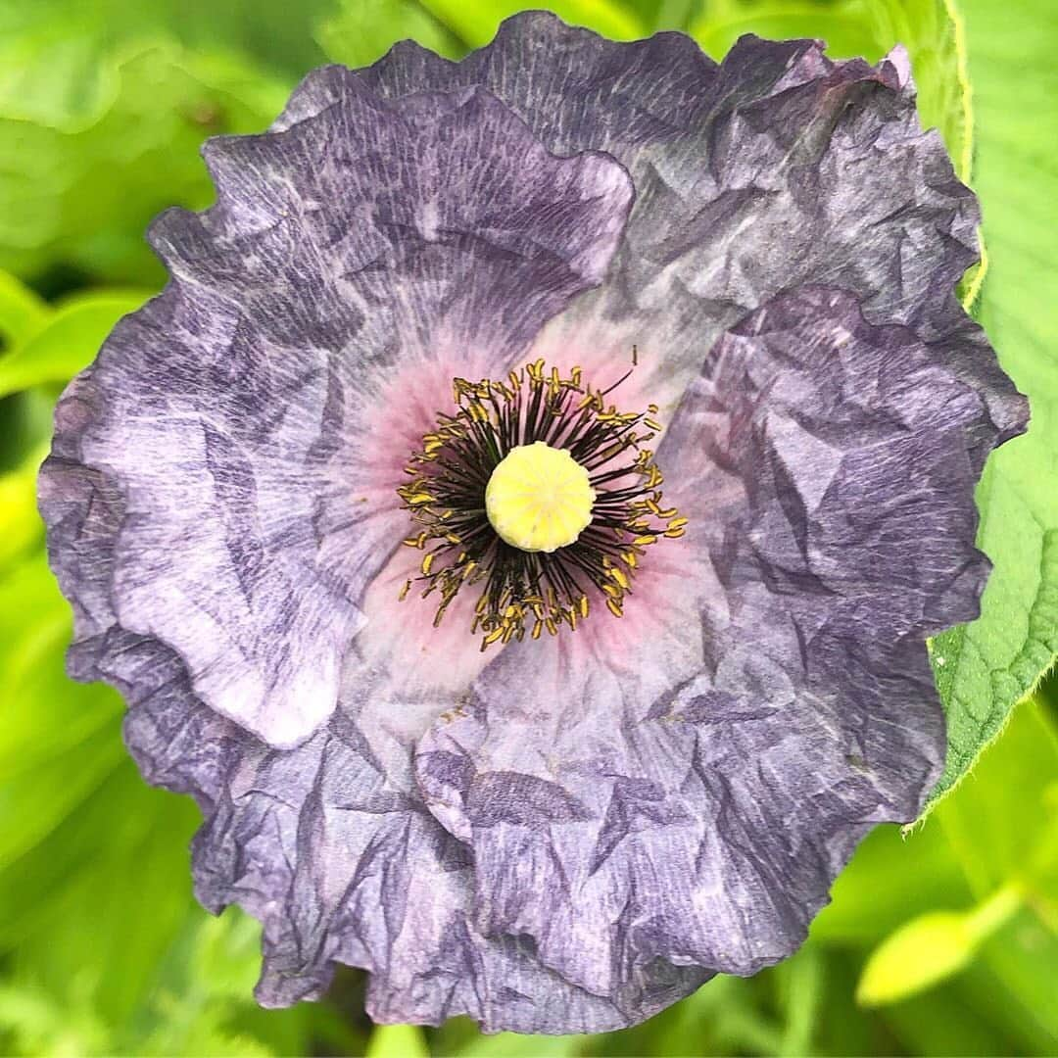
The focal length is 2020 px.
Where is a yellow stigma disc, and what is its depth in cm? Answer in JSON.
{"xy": [539, 498], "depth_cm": 15.1}
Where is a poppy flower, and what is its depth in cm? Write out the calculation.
Location: (544, 516)
Opposite edges: (307, 997), (744, 42)
Size in pixels = √((744 - 307)² + (997 - 42)²) = 1050 px
Actual size ≈ 7.4 cm
Depth = focal length × actual size / size in pixels = 2020 × 7.4 / 1050 = 14.2 cm
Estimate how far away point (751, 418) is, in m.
0.146
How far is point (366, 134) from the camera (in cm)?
13.5
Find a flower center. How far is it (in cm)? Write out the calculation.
Location: (534, 502)
Opposite edges: (435, 624), (619, 381)
Size in pixels = √((619 - 435)² + (624 - 381)²) = 305 px
Actual size ≈ 2.4 cm
Depth = focal length × actual size / size in pixels = 2020 × 2.4 / 305 = 15.9 cm
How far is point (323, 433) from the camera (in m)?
0.145
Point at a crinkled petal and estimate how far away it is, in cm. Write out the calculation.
Location: (727, 186)
Opposite edges: (319, 70), (960, 271)
Size in pixels = √((960 - 319)² + (271 - 70)²) = 672 px
Actual size ≈ 4.7 cm
Depth = focal length × actual size / size in pixels = 2020 × 4.7 / 672 = 14.1 cm
